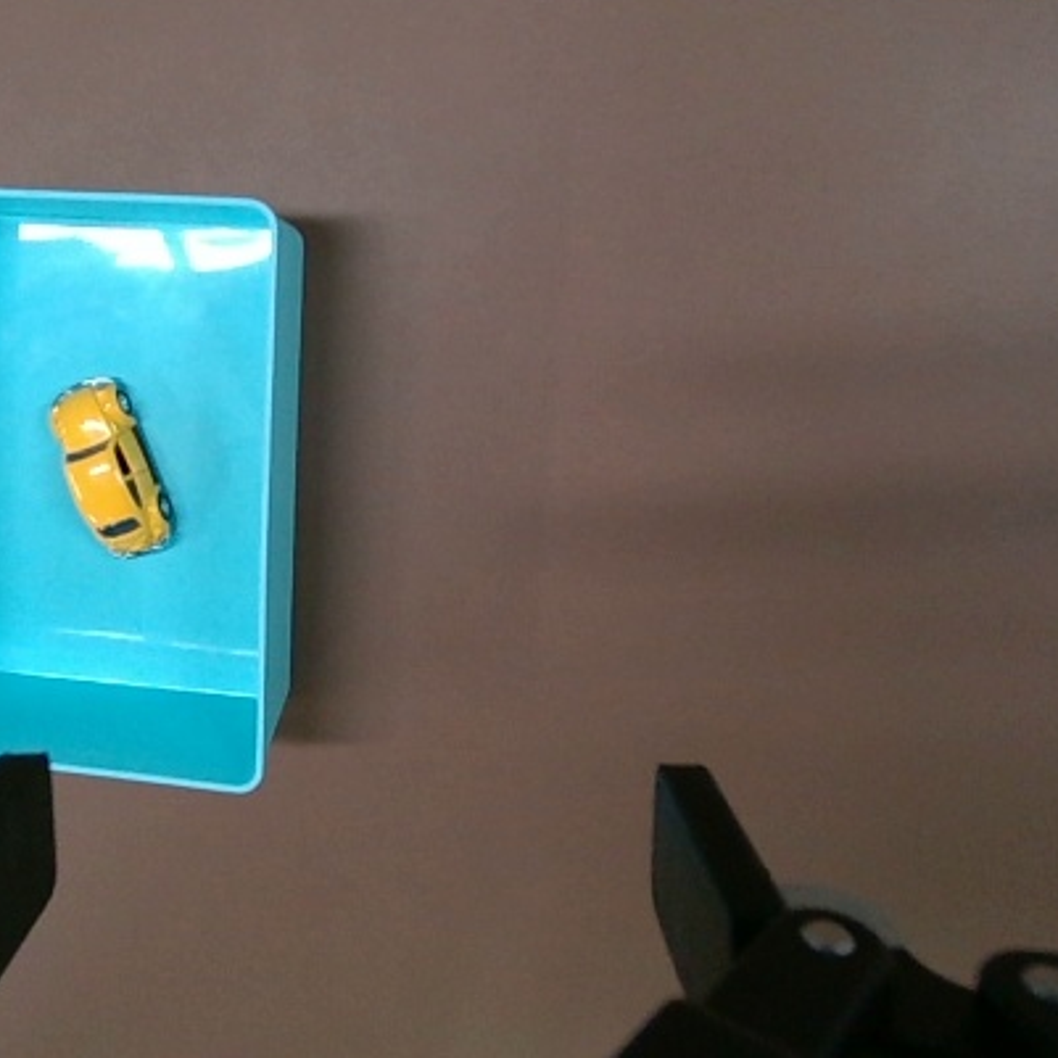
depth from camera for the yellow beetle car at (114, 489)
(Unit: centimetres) I'd say 61.3 cm.
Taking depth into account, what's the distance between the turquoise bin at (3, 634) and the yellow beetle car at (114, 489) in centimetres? Just about 15.2 cm.
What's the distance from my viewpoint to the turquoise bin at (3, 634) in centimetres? It's about 67.8 cm away.
